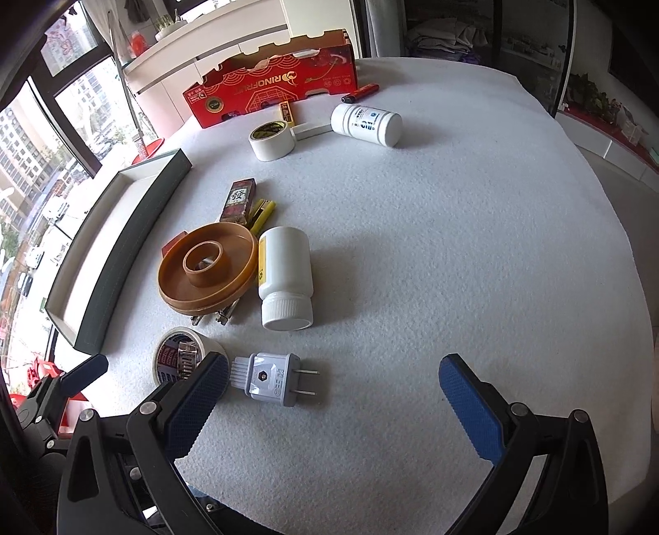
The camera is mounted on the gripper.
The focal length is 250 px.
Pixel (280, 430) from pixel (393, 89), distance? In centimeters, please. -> 44.7cm.
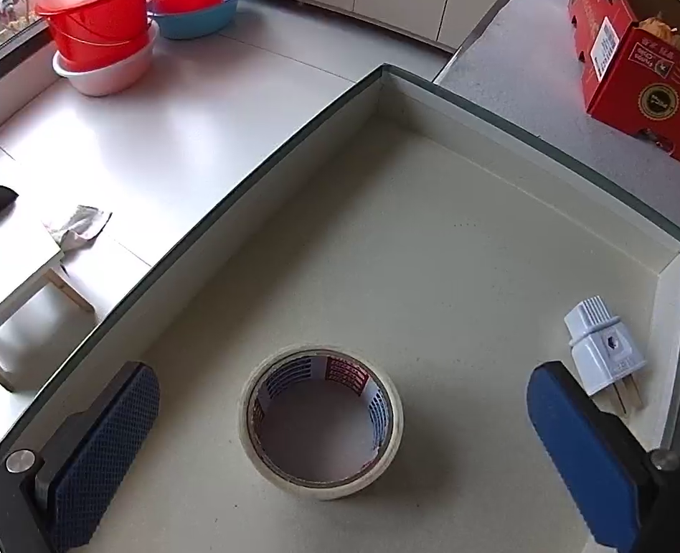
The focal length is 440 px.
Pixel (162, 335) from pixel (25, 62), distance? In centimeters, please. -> 130.3cm.
